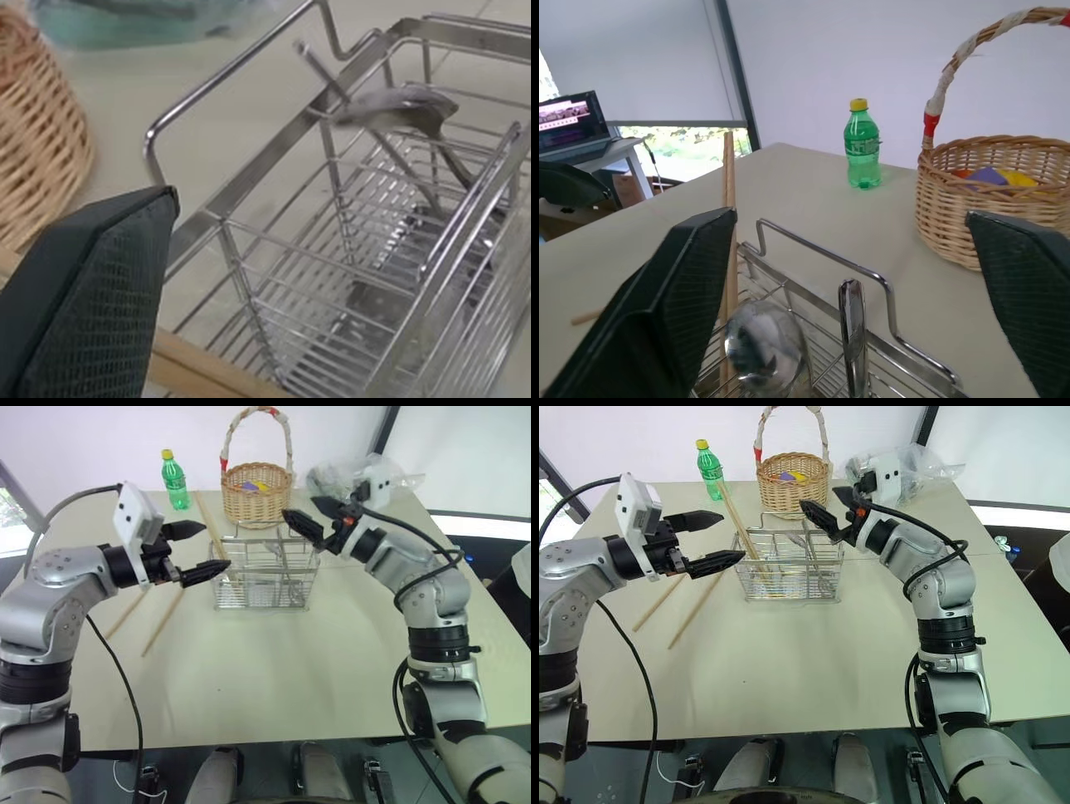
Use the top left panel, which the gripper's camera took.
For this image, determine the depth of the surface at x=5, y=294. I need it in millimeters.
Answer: 70 mm from the camera.
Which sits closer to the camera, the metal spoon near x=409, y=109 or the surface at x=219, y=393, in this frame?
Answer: I'd say the surface at x=219, y=393.
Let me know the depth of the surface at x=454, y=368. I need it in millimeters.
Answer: About 227 mm from the camera.
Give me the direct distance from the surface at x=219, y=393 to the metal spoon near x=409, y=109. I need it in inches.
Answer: Estimated: 4.5 in.
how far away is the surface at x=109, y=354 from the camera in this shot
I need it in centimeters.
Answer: 7.8 cm, roughly.
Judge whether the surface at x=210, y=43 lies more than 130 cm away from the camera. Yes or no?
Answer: no
